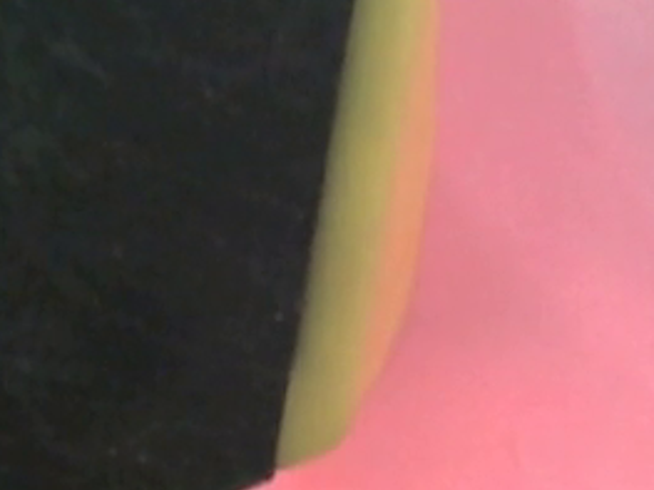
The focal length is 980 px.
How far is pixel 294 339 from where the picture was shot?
0.186 ft

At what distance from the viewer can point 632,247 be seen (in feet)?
0.439

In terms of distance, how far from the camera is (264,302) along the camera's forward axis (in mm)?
54

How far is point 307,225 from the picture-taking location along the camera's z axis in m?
0.056

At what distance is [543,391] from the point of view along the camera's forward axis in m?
0.128
